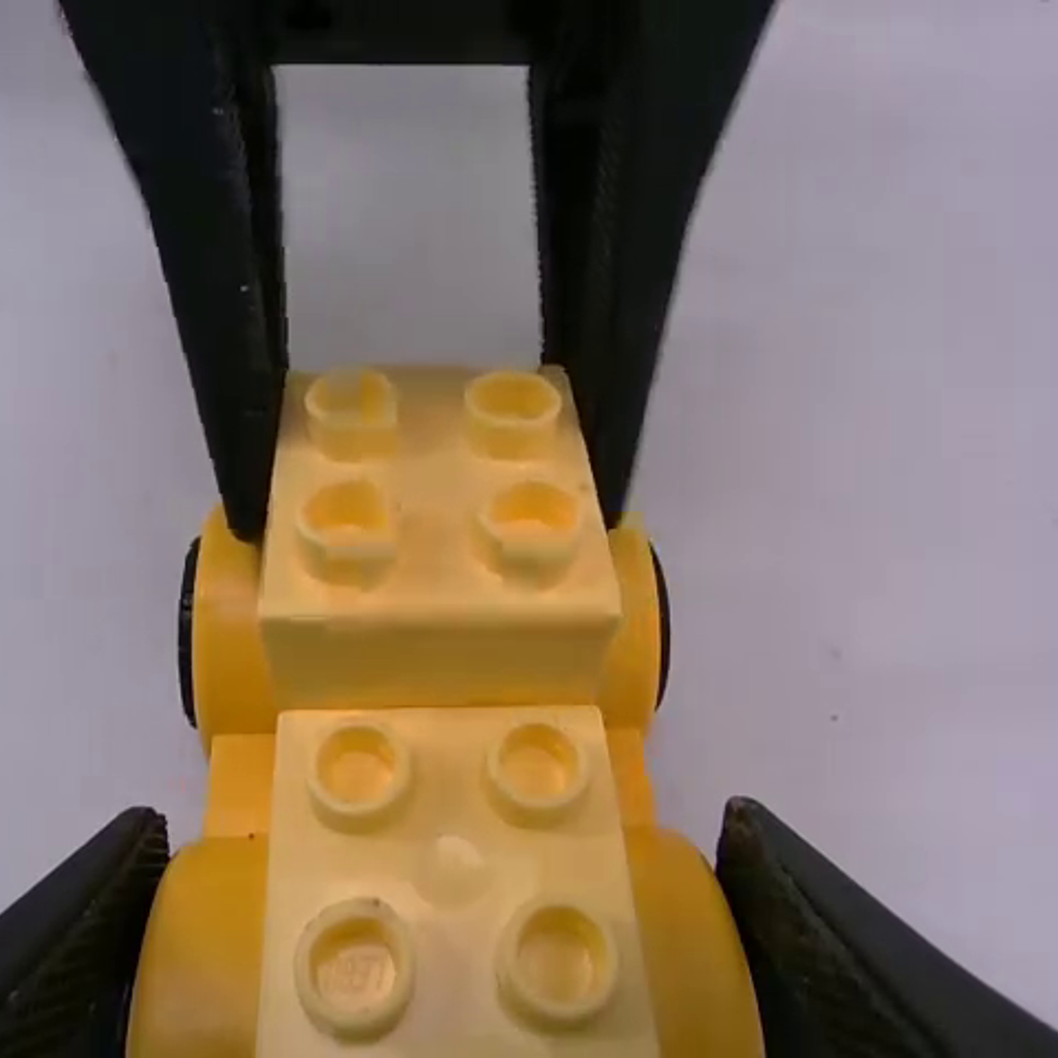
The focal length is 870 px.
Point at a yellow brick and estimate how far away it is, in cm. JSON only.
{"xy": [448, 915], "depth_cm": 7.1}
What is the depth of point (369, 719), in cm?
7.9
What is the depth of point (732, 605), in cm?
14.2
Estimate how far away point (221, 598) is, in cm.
9.9
